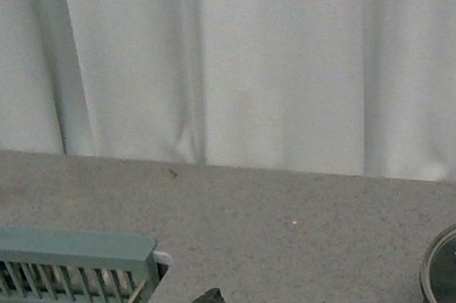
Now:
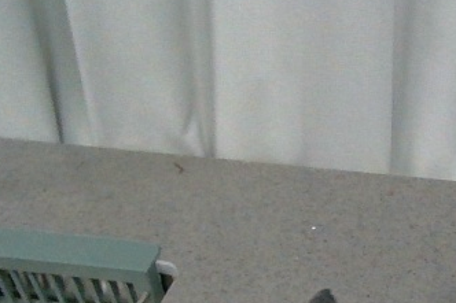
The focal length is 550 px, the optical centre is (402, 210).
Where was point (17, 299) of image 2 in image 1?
[27, 291]
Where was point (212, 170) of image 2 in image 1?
[203, 175]
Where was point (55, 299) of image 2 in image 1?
[62, 291]
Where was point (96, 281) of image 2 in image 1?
[99, 271]
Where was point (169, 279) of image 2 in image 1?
[165, 267]
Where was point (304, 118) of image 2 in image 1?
[285, 126]
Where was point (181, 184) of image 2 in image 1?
[175, 187]
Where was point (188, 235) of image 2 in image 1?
[182, 229]
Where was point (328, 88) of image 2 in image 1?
[306, 98]
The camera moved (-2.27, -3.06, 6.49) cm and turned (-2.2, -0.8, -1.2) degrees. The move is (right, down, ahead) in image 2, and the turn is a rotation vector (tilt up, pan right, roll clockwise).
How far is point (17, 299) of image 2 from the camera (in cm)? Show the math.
Same point in image 1: (27, 291)
Lens distortion: too large to triangulate
Depth ≈ 53.0 cm
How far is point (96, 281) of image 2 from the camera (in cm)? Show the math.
Same point in image 1: (99, 271)
Lens distortion: small
With the camera's turn undone = (99, 271) rotated by (2.2, 0.8, 1.2) degrees = (109, 243)
Disparity in y = 243 - 281 = -38 px
Pixels from centre = 243 - 210 = 33 px
Depth = (focal length · move down - pixels from centre · move ahead) / disparity = (550 · (-3.06) - 33 · 6.49) / (-38) = (-1683 - 214.17) / (-38) = -1897.17 / (-38) = 49.9 cm
